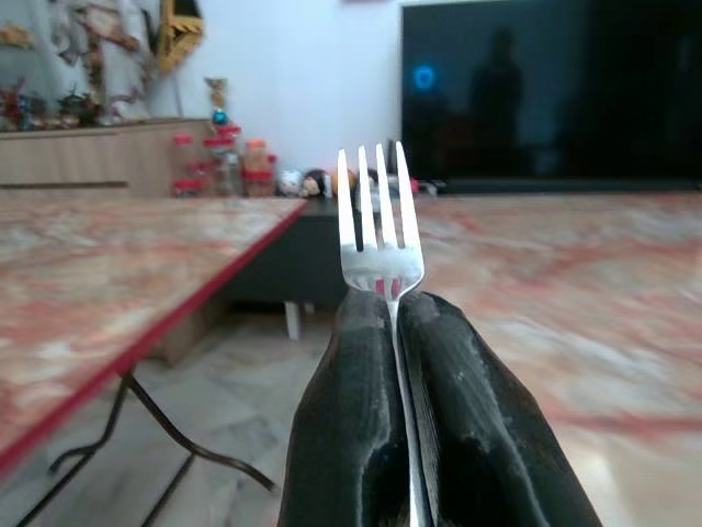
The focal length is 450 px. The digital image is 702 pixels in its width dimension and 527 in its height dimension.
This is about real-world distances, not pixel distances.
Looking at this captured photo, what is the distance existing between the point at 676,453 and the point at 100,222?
0.990 metres

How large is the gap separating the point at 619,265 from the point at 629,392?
0.960ft

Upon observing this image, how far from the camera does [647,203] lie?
0.912 metres

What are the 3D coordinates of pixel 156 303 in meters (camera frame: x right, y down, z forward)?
(-0.223, 0.050, 0.513)

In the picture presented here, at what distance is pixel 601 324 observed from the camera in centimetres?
41.8

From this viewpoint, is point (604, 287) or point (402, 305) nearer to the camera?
point (402, 305)

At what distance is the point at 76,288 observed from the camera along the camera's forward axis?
565 mm

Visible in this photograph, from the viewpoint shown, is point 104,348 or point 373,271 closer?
point 373,271

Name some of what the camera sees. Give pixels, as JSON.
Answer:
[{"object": "big black TV", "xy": [547, 93]}]

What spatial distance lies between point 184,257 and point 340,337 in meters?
0.648

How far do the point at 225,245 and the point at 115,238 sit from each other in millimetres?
232

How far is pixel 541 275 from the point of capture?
541 mm

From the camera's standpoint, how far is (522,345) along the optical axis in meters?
0.390

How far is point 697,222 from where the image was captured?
2.567ft

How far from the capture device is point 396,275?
11.7 cm

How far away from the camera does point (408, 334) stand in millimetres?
82

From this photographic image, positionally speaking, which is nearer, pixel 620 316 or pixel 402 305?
pixel 402 305

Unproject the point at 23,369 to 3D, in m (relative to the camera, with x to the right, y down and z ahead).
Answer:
(-0.285, 0.095, 0.390)
